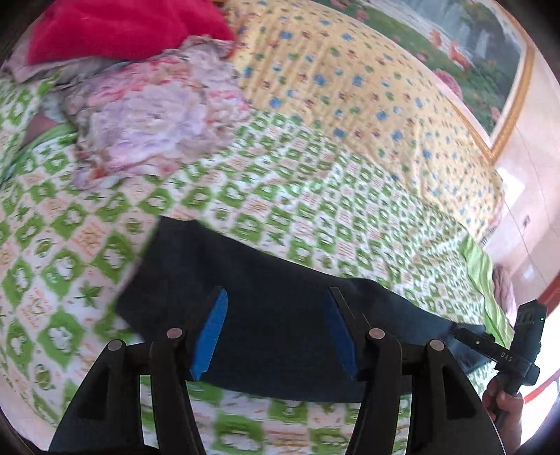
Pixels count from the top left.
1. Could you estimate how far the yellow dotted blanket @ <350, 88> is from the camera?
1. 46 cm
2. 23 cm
1. 46 cm
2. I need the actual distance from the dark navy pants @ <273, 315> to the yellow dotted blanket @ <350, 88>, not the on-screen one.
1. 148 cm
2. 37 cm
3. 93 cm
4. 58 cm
4. 58 cm
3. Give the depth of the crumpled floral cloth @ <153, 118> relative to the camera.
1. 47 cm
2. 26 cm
2. 26 cm
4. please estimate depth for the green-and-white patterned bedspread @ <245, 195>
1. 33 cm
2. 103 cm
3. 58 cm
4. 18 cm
1. 33 cm
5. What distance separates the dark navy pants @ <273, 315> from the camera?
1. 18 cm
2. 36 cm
1. 18 cm
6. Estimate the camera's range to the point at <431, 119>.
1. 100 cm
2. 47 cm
2. 47 cm
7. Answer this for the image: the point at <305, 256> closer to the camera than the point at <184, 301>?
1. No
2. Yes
1. No
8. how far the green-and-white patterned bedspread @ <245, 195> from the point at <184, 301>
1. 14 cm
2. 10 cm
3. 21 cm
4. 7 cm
3. 21 cm
